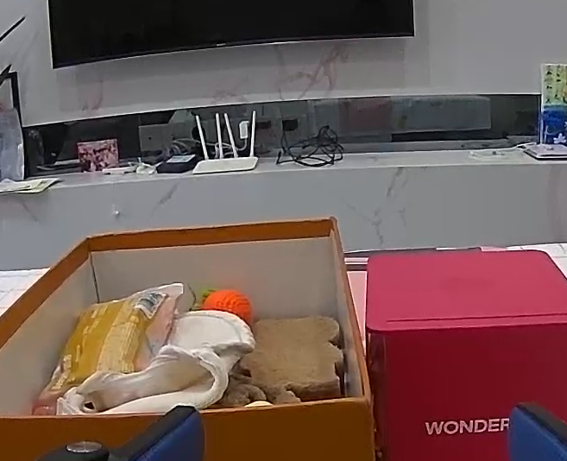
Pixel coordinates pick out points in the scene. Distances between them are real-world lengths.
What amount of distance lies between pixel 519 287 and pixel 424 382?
8.3 centimetres

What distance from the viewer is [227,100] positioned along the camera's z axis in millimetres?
2124

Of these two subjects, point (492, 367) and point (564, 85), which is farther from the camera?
point (564, 85)

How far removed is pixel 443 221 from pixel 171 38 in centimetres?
102.6

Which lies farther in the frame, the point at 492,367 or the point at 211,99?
the point at 211,99

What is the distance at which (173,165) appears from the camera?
2063mm

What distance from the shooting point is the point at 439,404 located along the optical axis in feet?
1.05

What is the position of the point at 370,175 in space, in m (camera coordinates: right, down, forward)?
(0.253, -0.161, 1.879)

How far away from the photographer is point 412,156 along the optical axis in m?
1.98

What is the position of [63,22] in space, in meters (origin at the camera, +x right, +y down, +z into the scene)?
(-0.747, -0.695, 2.005)

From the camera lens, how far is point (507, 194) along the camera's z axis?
1.85 metres

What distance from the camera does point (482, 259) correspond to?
1.293ft

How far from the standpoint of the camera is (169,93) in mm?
2137

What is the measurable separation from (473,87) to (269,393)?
183.6 cm

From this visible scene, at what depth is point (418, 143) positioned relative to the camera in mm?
2099

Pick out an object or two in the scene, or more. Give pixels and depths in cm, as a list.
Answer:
- red box (481, 376): 31.2 cm

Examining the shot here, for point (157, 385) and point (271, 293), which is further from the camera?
point (271, 293)

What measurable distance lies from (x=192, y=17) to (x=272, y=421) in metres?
1.90
